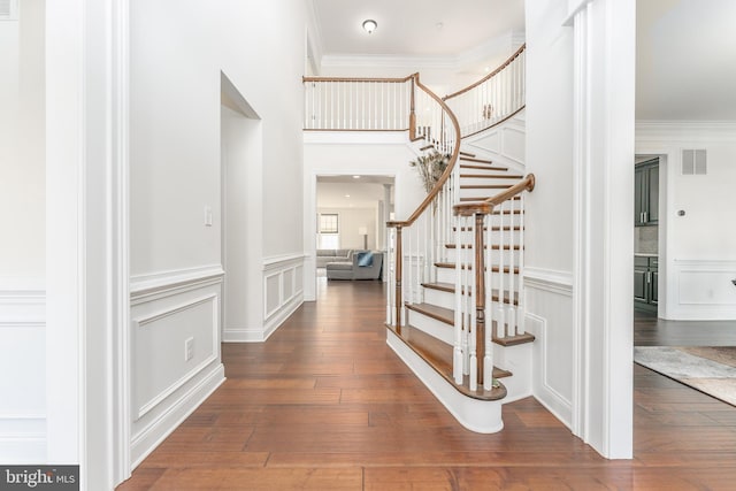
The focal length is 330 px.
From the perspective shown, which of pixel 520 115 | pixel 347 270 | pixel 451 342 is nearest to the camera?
pixel 451 342

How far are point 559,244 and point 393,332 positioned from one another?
1.54 metres

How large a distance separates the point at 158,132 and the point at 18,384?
121 cm

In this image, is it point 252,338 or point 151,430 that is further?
point 252,338

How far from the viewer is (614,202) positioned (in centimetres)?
144

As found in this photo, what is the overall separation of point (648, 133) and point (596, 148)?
13.9ft

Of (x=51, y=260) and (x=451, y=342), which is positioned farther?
(x=451, y=342)

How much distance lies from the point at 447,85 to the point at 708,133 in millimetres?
4587

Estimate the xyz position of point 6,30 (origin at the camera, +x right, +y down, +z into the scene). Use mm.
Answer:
(-1473, -876, 1335)

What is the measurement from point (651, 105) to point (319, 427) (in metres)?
5.03

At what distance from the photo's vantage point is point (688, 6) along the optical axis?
2357mm

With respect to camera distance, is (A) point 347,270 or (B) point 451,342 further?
(A) point 347,270

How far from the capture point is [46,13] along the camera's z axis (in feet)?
3.80

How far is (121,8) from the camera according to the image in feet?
4.25

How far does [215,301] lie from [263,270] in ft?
3.28

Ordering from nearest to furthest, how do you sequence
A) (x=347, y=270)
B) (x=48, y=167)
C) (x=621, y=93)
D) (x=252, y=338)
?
(x=48, y=167) → (x=621, y=93) → (x=252, y=338) → (x=347, y=270)

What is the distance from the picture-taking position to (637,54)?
296cm

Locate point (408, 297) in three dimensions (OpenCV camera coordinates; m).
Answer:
(0.39, 0.50, 3.17)

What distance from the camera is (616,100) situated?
4.72 feet

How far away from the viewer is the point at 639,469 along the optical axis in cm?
139

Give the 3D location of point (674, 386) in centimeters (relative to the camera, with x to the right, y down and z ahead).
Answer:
(207, 95, 221)

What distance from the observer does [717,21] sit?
2.50 meters

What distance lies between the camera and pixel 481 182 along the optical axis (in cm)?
481
